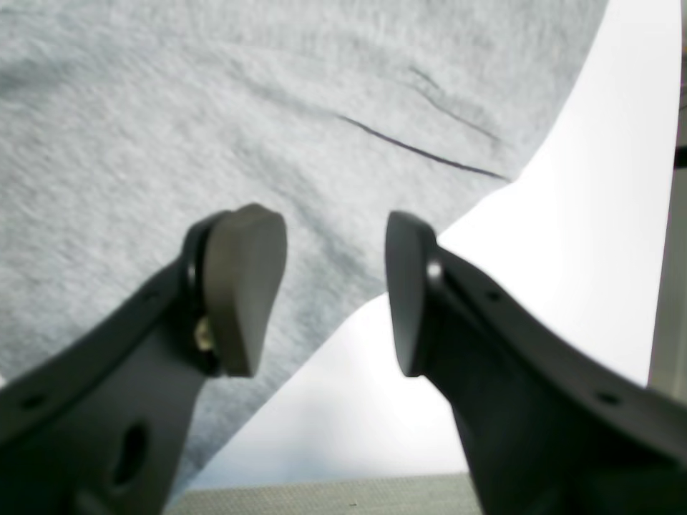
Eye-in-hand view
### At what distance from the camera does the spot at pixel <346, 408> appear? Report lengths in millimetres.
174 mm.

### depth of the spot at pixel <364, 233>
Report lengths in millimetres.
168 mm.

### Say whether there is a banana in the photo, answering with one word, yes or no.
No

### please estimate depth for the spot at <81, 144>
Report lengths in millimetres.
135 mm.

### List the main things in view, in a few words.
Grey fabric, white surface, two gripper fingers

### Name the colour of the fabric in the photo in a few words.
Light heather grey

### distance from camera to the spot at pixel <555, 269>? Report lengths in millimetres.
209 mm.

